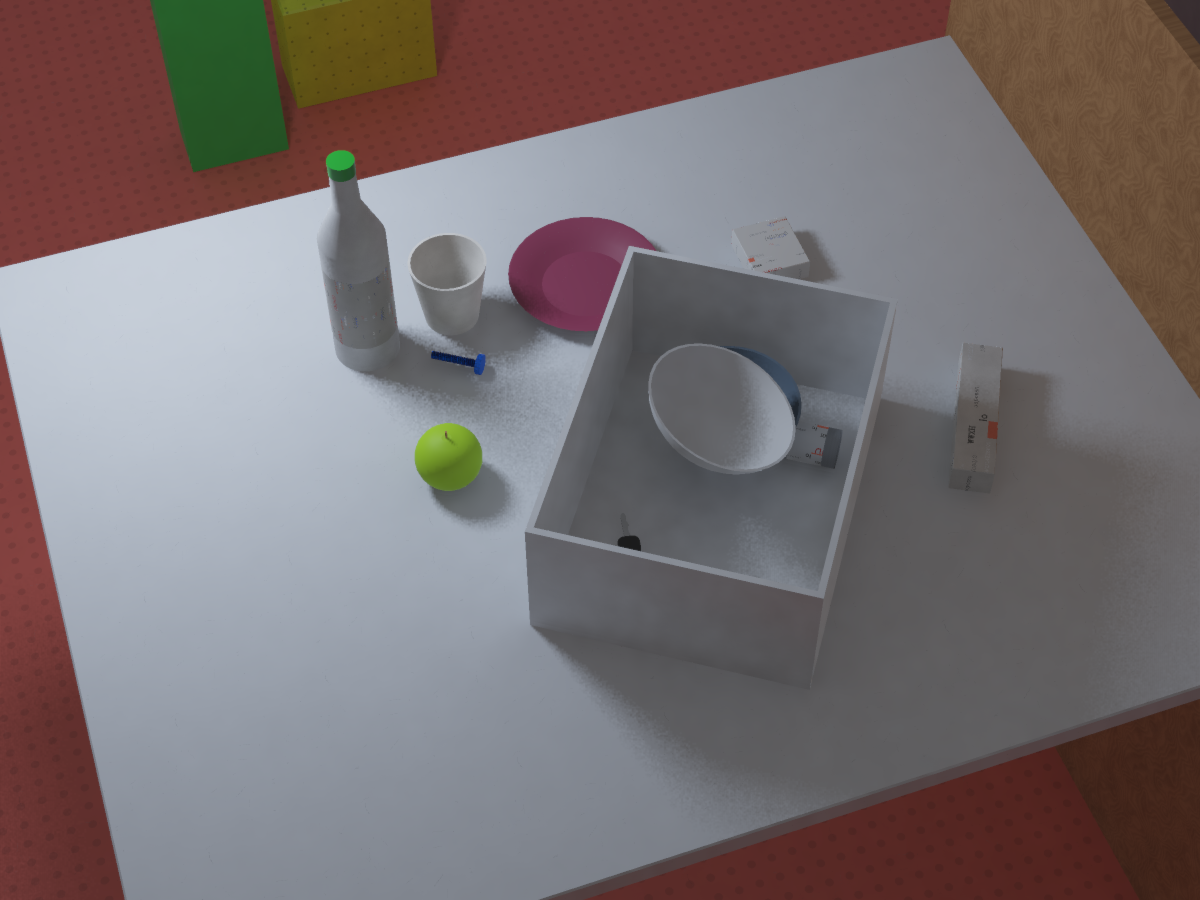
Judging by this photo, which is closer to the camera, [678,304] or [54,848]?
[678,304]

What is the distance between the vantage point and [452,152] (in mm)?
3770

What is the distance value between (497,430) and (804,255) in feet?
1.429

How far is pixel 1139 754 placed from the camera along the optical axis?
2710 mm

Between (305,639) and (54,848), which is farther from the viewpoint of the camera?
(54,848)

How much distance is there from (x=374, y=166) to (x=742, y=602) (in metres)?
1.986

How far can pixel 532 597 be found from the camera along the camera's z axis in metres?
2.066

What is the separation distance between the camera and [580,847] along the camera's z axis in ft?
6.407

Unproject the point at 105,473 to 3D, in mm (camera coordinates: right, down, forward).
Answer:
(-551, 26, 2234)

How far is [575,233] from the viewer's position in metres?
2.436

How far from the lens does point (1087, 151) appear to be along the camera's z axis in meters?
2.392

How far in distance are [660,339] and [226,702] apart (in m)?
0.647

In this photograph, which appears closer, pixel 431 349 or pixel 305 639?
pixel 305 639

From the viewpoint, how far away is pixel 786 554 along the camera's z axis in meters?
2.160

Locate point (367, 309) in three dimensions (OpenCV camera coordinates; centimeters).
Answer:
(-26.0, -15.7, 224.0)

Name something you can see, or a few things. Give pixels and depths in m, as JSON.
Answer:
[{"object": "plate", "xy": [571, 270], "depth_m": 2.413}, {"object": "key", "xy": [627, 537], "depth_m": 2.170}]

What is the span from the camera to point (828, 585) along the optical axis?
1971 mm

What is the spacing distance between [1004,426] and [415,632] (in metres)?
0.707
